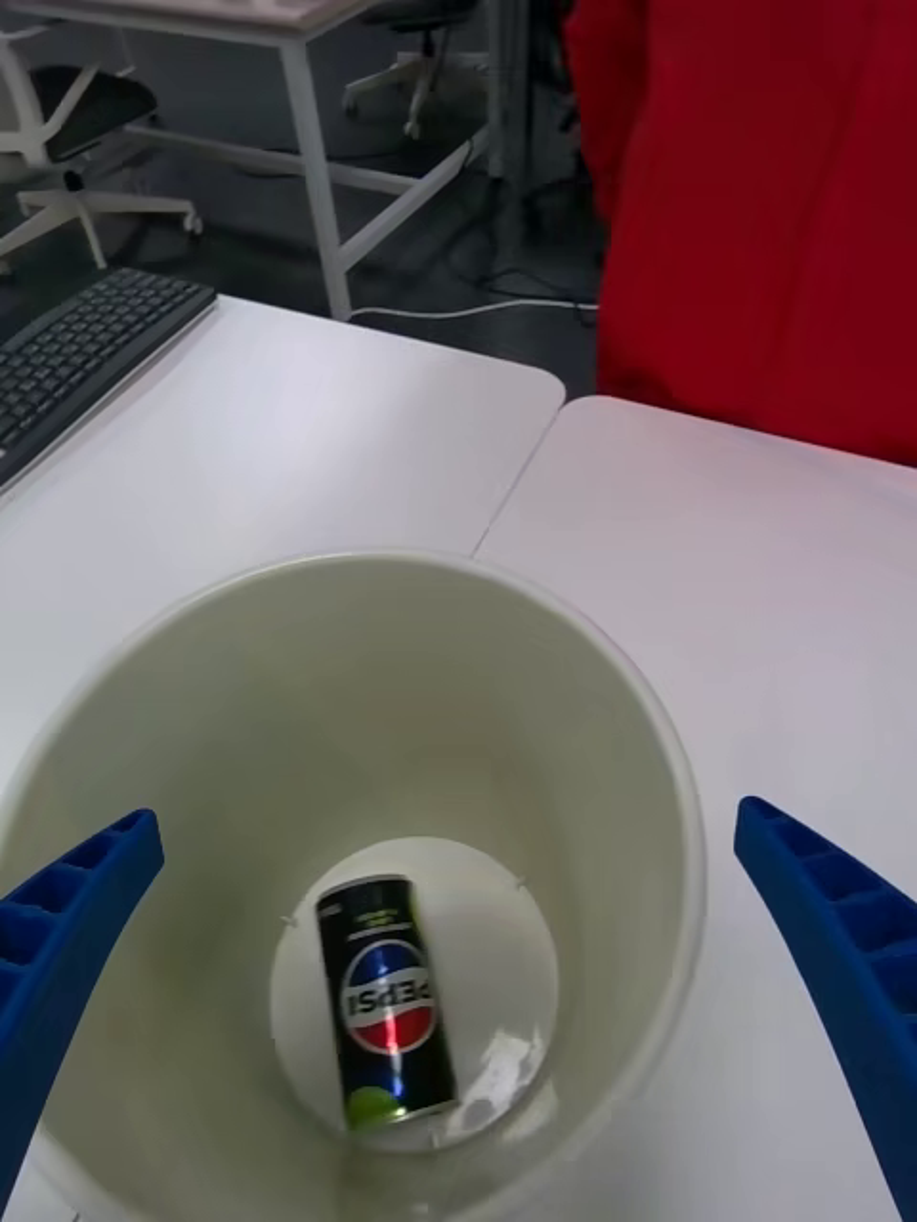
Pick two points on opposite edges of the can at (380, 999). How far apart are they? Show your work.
True size ≈ 4.9 cm
Edges: (332, 1009), (435, 989)
Apparent size = √((435 - 332)² + (1009 - 989)²) = 105 px
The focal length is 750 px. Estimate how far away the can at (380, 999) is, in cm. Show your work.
Distance = focal length · true size / apparent size = 750 · 4.9 / 105 = 35.0 cm
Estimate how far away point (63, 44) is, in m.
3.40
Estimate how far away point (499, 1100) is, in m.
0.35
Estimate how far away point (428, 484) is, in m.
0.62
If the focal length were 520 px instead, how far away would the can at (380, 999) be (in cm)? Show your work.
Distance = focal length · true size / apparent size = 520 · 4.9 / 105 = 24.3 cm
